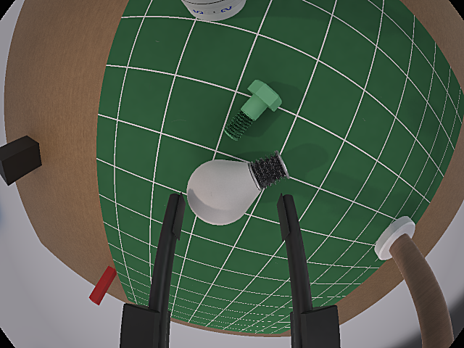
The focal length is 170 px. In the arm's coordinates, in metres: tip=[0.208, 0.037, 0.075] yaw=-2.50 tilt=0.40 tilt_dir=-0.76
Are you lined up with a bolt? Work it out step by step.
Bolt: pixel (253, 109)
Where the gripper would land: (234, 175)
Gap right in the picture ≈ 0.013 m
Gap up in the picture ≈ 0.065 m
Picture right, in the arm's axes = (cos(yaw), sin(yaw)) = (cos(-2.50), sin(-2.50)) = (-0.801, -0.598)
Picture up, in the arm's axes = (-sin(yaw), cos(yaw)) = (0.598, -0.801)
Move = gap right × picture right + gap up × picture up = 0.013 × (-0.801, -0.598) + 0.065 × (0.598, -0.801) = (0.028, -0.060) m
Target = tip + move = (0.208, 0.037) + (0.028, -0.060) = (0.236, -0.023) m
Distance to move = √(0.028² + (-0.060)²) = 0.066 m
Lined up (within 0.02 m)? 0.066 ≥ 0.02, so no
